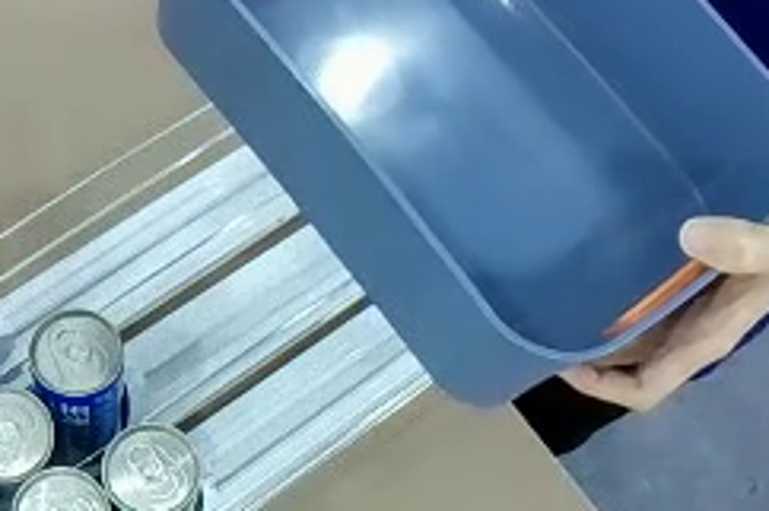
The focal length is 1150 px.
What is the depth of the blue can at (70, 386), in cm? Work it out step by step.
True size ≈ 4.6 cm
Edge pixels: (37, 389), (123, 383)
Size in the image = √((123 - 37)² + (389 - 383)²) = 86 px
Depth = focal length × true size / size in the image = 1150 × 4.6 / 86 = 61.5 cm
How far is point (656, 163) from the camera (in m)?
0.55
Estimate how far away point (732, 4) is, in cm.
56.8
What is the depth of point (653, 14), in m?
0.50
